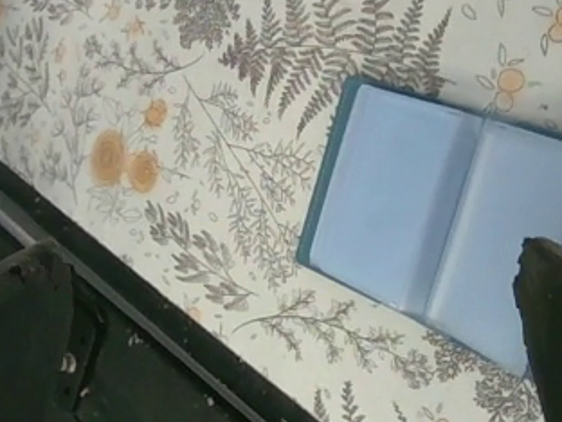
Identify whichever of the point at (409, 56) and the point at (498, 309) lies farther from the camera. The point at (409, 56) sits farther back.
Identify whichever of the point at (312, 354) and the point at (530, 123) lies farther from the camera. The point at (312, 354) sits farther back.
Identify whichever of the point at (72, 401) and the point at (283, 192) lies farther from the camera. The point at (72, 401) sits farther back.
